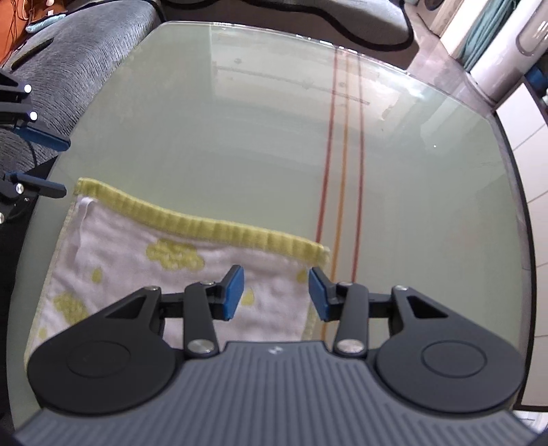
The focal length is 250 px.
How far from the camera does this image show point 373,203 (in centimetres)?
23.0

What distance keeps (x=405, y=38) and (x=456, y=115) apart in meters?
0.478

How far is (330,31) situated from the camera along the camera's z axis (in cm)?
59.3

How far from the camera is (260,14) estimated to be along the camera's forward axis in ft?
1.837

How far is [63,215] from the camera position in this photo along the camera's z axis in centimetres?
17.6

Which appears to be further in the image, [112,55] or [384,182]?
[112,55]

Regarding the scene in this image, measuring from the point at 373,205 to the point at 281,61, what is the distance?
21.7 cm

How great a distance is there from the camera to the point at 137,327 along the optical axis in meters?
0.061

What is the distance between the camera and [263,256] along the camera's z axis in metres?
0.195

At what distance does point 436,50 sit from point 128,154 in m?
2.585

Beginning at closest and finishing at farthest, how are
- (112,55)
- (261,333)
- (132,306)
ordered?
(132,306) < (261,333) < (112,55)

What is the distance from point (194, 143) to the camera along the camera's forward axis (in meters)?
0.220

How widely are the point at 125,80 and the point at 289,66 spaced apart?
0.693ft

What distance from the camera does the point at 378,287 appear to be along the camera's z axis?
0.202 m

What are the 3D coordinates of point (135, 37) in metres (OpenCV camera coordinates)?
(-0.401, -0.499, 0.482)

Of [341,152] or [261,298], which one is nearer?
[261,298]

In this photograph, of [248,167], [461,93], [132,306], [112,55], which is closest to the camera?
[132,306]

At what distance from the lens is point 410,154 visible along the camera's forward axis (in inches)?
10.43

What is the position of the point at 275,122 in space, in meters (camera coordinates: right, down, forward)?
(-0.005, -0.096, 0.244)

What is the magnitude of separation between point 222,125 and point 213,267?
0.136 m

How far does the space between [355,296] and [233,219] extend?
13.5cm

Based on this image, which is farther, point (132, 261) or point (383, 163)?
point (383, 163)

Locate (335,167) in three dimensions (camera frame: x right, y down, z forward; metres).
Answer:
(0.052, -0.049, 0.237)
